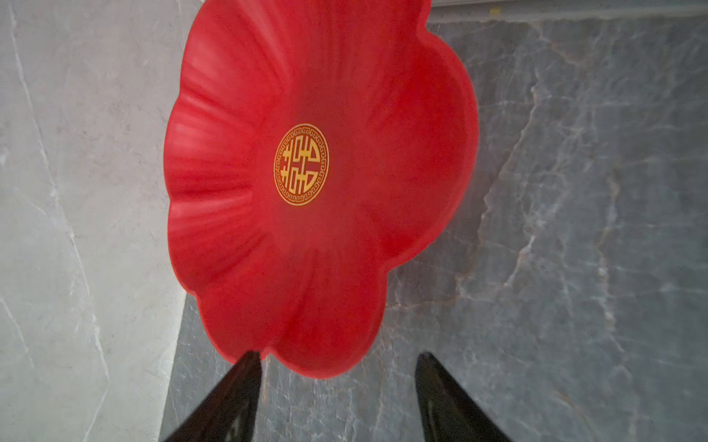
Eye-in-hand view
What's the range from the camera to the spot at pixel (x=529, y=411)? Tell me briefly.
The z-distance from the camera to the spot at pixel (x=529, y=411) is 0.113 m.
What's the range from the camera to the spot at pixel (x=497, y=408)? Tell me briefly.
The z-distance from the camera to the spot at pixel (x=497, y=408) is 0.120 m.
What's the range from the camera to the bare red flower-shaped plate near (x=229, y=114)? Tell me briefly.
The z-distance from the camera to the bare red flower-shaped plate near (x=229, y=114) is 0.224 m.
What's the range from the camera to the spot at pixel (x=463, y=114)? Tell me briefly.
The z-distance from the camera to the spot at pixel (x=463, y=114) is 0.085 m.
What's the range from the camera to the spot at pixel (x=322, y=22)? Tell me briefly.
The z-distance from the camera to the spot at pixel (x=322, y=22) is 0.159 m.
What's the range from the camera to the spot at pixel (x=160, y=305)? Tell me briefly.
The z-distance from the camera to the spot at pixel (x=160, y=305) is 0.328 m.
